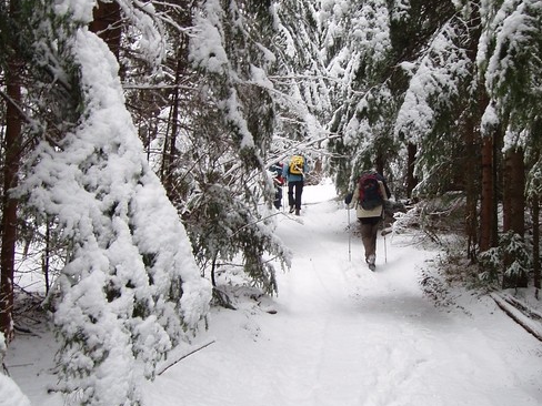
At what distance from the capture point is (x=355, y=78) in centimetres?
1007

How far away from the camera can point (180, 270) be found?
3312 millimetres

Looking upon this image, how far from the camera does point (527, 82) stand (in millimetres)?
4849

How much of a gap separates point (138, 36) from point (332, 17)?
509 cm

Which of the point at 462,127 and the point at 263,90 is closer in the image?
the point at 263,90

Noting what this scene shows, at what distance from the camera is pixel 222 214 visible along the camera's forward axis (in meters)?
7.92

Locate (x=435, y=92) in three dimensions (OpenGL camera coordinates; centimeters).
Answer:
(259, 173, -843)

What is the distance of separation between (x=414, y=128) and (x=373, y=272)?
4.95m

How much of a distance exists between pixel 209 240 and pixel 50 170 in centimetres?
474

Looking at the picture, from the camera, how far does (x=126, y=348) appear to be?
2.94 metres

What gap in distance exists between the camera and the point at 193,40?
5.94m

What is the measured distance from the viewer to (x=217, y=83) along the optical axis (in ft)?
20.3

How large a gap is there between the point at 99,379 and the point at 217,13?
14.3ft

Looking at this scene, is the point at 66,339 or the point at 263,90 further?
the point at 263,90

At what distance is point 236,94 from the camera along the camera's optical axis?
640cm

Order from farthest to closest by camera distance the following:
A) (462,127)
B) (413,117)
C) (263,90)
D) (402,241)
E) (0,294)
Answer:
(402,241)
(462,127)
(413,117)
(263,90)
(0,294)

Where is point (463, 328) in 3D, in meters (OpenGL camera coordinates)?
(2.86, -1.87, -8.03)

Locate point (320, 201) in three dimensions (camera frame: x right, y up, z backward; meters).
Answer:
(2.53, 0.09, -27.92)

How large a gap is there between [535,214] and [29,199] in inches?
294

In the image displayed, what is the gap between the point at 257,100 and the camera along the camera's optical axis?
691 cm

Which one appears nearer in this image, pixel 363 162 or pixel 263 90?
pixel 263 90

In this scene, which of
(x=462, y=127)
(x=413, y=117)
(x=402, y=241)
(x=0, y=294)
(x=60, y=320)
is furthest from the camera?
(x=402, y=241)

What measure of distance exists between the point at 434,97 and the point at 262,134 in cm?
305
